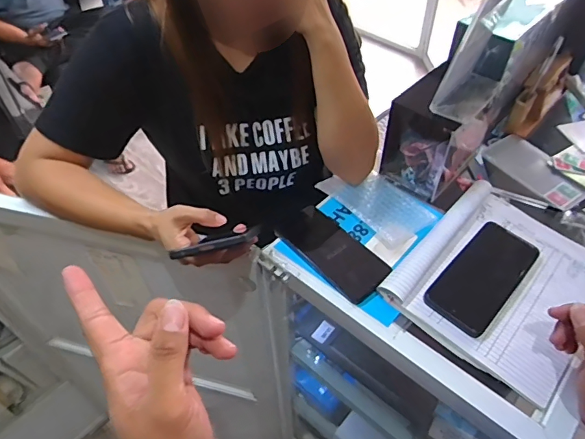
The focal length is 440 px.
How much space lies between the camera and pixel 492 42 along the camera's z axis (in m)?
0.600

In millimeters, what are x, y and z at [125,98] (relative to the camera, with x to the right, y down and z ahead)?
(-235, -171, 638)

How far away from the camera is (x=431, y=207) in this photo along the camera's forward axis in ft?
2.067

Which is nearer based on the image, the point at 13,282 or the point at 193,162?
the point at 193,162

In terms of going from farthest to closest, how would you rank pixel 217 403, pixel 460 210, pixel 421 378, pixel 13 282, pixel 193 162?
1. pixel 217 403
2. pixel 13 282
3. pixel 193 162
4. pixel 460 210
5. pixel 421 378

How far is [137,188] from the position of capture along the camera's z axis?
213.1cm

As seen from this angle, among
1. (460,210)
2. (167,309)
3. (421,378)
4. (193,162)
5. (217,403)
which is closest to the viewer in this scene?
(167,309)

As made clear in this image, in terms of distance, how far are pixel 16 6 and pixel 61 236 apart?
5.857ft

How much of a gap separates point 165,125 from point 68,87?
131 millimetres

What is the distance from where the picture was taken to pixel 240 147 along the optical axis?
2.287ft

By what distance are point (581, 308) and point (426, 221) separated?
22.9 cm

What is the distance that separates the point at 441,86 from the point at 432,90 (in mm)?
13

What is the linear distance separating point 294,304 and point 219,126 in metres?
0.292

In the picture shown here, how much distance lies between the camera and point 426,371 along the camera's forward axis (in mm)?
480

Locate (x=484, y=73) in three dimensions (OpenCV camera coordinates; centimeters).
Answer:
(27.9, -21.2, 62.8)

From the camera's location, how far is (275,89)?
26.30 inches

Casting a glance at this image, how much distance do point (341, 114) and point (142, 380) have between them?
42.4 centimetres

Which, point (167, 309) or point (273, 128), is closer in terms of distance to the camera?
point (167, 309)

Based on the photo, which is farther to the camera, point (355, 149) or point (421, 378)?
point (355, 149)

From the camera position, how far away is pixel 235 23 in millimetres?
573

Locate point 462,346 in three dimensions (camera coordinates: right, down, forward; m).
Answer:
(0.194, 0.144, 0.492)

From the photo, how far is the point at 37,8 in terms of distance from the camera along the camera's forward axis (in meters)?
1.996

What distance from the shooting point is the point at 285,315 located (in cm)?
68.3
